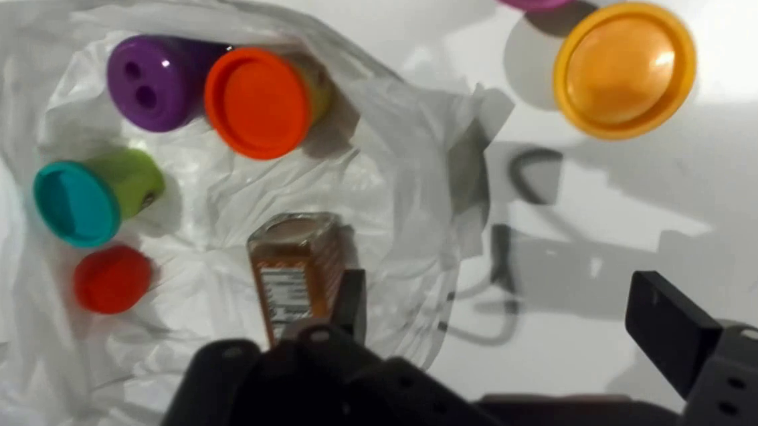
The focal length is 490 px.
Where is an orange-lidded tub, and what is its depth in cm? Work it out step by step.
Position in the image: (260, 103)
Endpoints: (206, 78), (309, 128)
Size in pixels = √((309 − 206)² + (128 − 78)²) = 114 px
Physical size ≈ 5.3 cm
Depth = focal length × physical size / size in pixels = 490 × 5.3 / 114 = 22.8 cm
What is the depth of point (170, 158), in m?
0.311
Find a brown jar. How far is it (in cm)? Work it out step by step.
Position in the image: (287, 290)
Endpoints: (255, 284), (345, 264)
Size in pixels = √((345 − 255)² + (284 − 264)²) = 92 px
Physical size ≈ 5.4 cm
Depth = focal length × physical size / size in pixels = 490 × 5.4 / 92 = 28.8 cm
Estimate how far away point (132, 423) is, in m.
0.334
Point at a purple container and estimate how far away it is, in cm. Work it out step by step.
Position in the image: (151, 86)
Endpoints: (106, 75), (202, 90)
Size in pixels = √((202 − 106)² + (90 − 75)²) = 97 px
Physical size ≈ 4.6 cm
Depth = focal length × physical size / size in pixels = 490 × 4.6 / 97 = 23.2 cm
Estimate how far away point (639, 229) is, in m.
0.266
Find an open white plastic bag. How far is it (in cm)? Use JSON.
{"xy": [417, 156], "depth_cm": 22.5}
